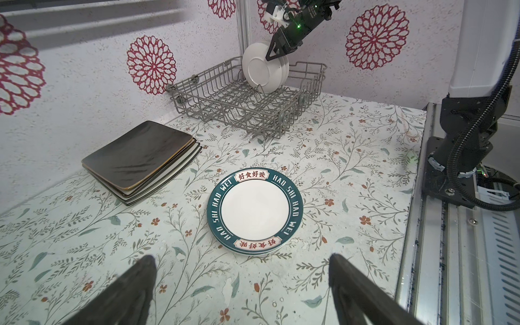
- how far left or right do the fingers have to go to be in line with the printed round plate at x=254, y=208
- Roughly 2.4 cm to the right.
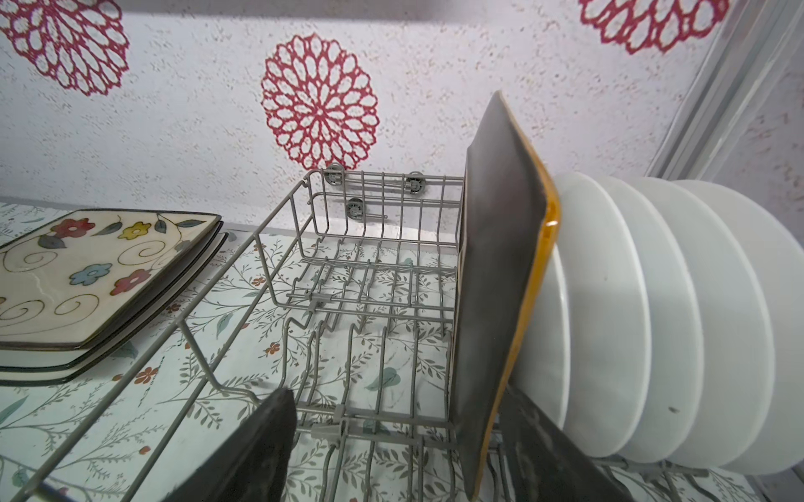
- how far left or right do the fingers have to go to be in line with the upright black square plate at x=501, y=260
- Roughly 3.6 cm to the right.
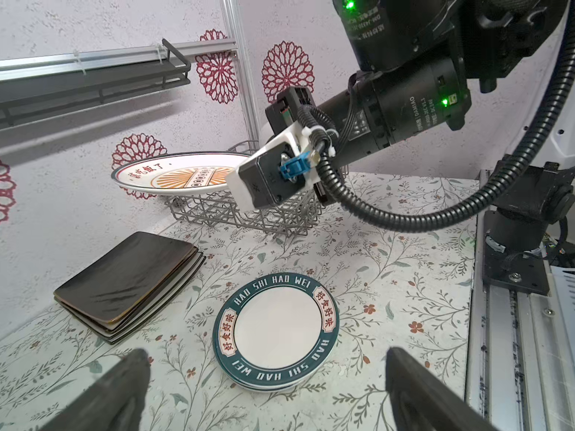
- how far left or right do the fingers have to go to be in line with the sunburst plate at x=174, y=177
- Roughly 11.4 cm to the left.
